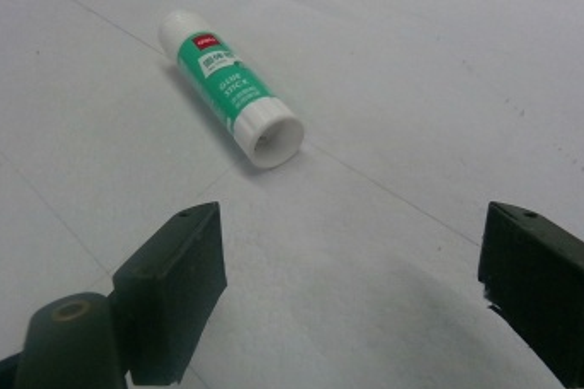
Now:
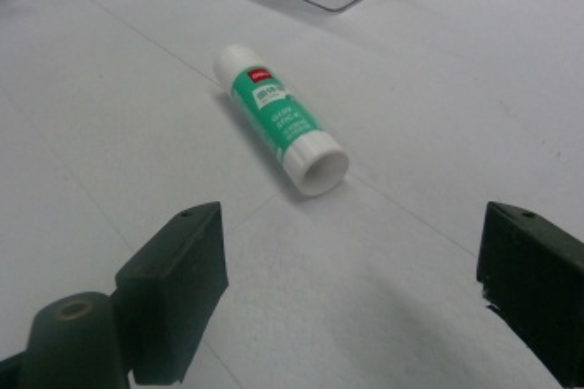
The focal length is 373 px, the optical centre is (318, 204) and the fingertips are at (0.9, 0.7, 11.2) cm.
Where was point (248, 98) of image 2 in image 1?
[195, 66]
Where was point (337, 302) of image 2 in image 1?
[295, 278]
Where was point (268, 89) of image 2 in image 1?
[215, 56]
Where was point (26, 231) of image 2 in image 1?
out of view
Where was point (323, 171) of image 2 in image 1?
[278, 140]
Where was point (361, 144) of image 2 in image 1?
[319, 111]
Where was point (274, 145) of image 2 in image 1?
[223, 115]
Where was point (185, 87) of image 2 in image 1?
[130, 61]
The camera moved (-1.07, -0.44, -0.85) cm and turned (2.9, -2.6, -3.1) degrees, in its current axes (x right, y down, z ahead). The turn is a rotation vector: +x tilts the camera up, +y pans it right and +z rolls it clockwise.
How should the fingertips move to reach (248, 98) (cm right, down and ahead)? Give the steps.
In image 1: (195, 66)
Lens distortion: small
Without the rotation = (195, 66) rotated by (-2.9, 2.6, 3.1) degrees = (222, 83)
Parallax in x = 222 - 248 = -26 px
Pixels from centre = 222 - 318 = -96 px
Depth = (focal length × move right - pixels from centre × move ahead) / parallax = (373 × (-1.07) - (-96) × (-0.85)) / (-26) = (-399.11 - 81.6) / (-26) = -480.71 / (-26) = 18.5 cm
Right of the camera = (x - centre x) × depth / focal length = (248 - 318) × 18.5 / 373 = -3.5 cm
Down from the camera = (y - centre y) × depth / focal length = (98 - 204) × 18.5 / 373 = -5.3 cm
Offset = (right, down, depth) - fingertips = (-3.5, -5.3, 18.5) - (0.9, 0.7, 11.2) = (-4.4, -6.0, 7.3) cm
Between the fingers? no
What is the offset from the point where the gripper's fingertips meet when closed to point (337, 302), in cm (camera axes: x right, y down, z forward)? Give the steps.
In image 1: (295, 278)
Lens distortion: small
Without the rotation = (295, 278) rotated by (-2.9, 2.6, 3.1) degrees = (307, 297)
Parallax in x = 307 - 337 = -30 px
Pixels from centre = 307 - 318 = -11 px
Depth = (focal length × move right - pixels from centre × move ahead) / parallax = (373 × (-1.07) - (-11) × (-0.85)) / (-30) = (-399.11 - 9.35) / (-30) = -408.46 / (-30) = 13.6 cm
Right of the camera = (x - centre x) × depth / focal length = (337 - 318) × 13.6 / 373 = 0.7 cm
Down from the camera = (y - centre y) × depth / focal length = (302 - 204) × 13.6 / 373 = 3.6 cm
Offset = (right, down, depth) - fingertips = (0.7, 3.6, 13.6) - (0.9, 0.7, 11.2) = (-0.2, 2.9, 2.4) cm
Between the fingers? no
